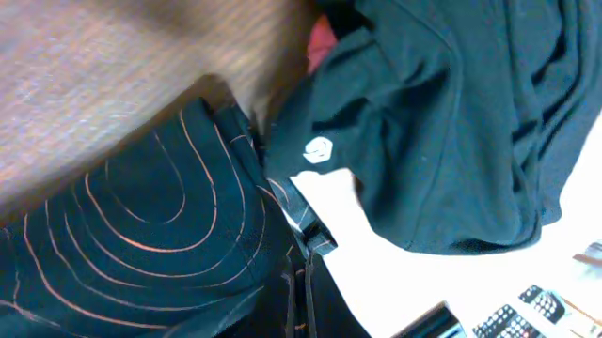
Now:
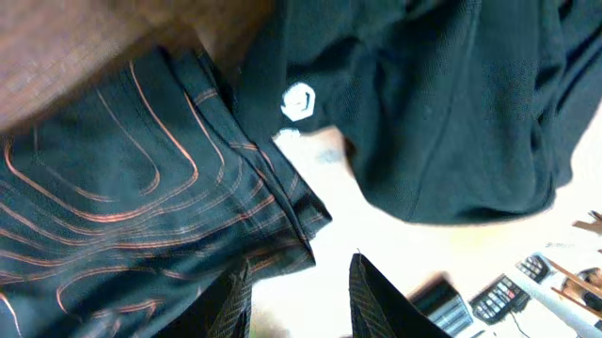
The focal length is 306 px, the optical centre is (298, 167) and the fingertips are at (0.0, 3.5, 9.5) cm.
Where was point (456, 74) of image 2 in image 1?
[446, 130]
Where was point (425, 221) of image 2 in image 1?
[424, 250]
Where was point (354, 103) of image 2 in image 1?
[363, 151]
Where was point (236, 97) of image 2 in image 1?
[269, 146]
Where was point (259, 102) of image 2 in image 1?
[287, 150]
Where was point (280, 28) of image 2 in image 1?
[308, 98]
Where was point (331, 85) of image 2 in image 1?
[345, 137]
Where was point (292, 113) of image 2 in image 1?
[312, 158]
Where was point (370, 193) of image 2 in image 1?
[375, 224]
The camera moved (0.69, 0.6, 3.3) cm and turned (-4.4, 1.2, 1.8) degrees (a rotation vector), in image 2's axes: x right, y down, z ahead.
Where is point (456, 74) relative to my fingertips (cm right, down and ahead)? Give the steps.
Match in image 1: (446, 130)
Lens distortion: small
Corrected for the turn = (446, 130) rotated by (4.4, -1.2, -1.8) degrees = (438, 102)
Disparity in y = 102 - 74 = 28 px
Pixels from centre = 102 - 167 = -65 px
Depth = (focal length × move down - pixels from centre × move ahead) / disparity = (306 × 0.6 - (-65) × 3.3) / 28 = (183.6 - (-214.5)) / 28 = 398.1 / 28 = 14.2 cm
Right of the camera = (x - centre x) × depth / focal length = (456 - 298) × 14.2 / 306 = 7.3 cm
Down from the camera = (y - centre y) × depth / focal length = (74 - 167) × 14.2 / 306 = -4.3 cm
From the fingertips = (right, down, depth) - fingertips = (7.3, -4.3, 14.2) - (0.0, 3.5, 9.5) = (7.3, -7.8, 4.7) cm
Is that point where the fingertips would close? no
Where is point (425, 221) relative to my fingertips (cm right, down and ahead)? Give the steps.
Match in image 1: (424, 250)
Lens distortion: small
Corrected for the turn = (424, 250) rotated by (4.4, -1.2, -1.8) degrees = (417, 221)
Disparity in x = 417 - 425 = -8 px, too small to triangulate
Estimated depth ≈ 19.1 cm
Right of the camera = (x - centre x) × depth / focal length = (425 - 298) × 19.1 / 306 = 7.9 cm
Down from the camera = (y - centre y) × depth / focal length = (221 - 167) × 19.1 / 306 = 3.4 cm
From the fingertips = (right, down, depth) - fingertips = (7.9, 3.4, 19.1) - (0.0, 3.5, 9.5) = (7.9, -0.1, 9.6) cm
Is that point where the fingertips would close? no
